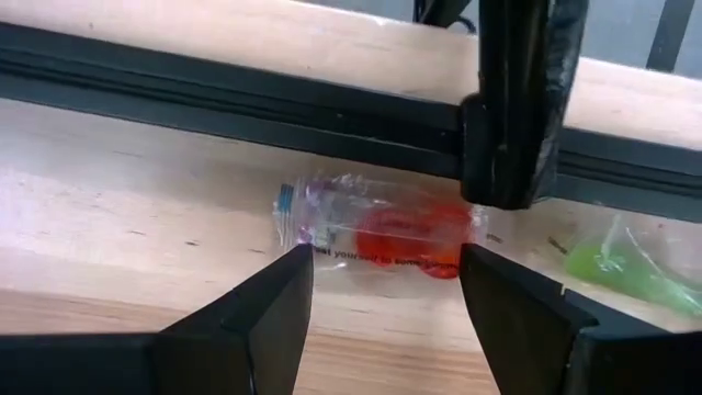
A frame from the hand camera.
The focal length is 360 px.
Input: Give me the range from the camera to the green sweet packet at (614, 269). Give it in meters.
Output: Its depth is about 0.121 m.
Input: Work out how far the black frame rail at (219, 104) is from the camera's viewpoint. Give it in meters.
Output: It's about 0.102 m away.
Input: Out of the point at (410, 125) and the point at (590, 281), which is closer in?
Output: the point at (410, 125)
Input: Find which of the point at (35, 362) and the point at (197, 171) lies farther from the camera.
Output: The point at (197, 171).
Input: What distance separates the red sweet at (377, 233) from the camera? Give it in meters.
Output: 0.119 m from the camera.
